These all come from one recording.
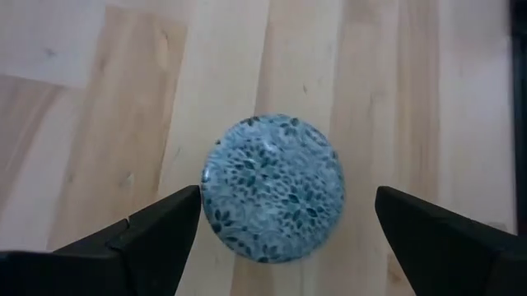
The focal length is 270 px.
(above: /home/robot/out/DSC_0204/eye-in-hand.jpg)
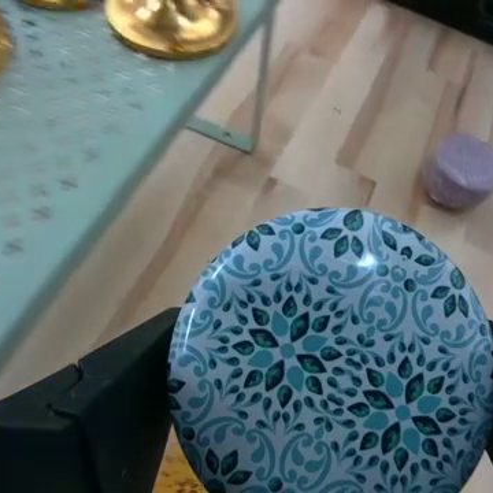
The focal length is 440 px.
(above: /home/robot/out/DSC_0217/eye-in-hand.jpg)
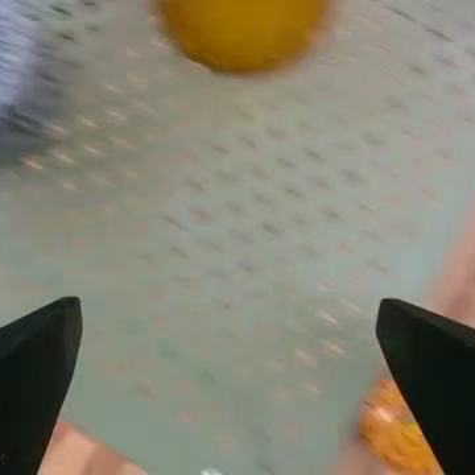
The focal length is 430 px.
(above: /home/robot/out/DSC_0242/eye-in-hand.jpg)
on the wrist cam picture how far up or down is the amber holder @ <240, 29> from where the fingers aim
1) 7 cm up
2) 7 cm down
1)
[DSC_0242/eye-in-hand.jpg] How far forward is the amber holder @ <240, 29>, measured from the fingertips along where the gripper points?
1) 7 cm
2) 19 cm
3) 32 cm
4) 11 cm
1)
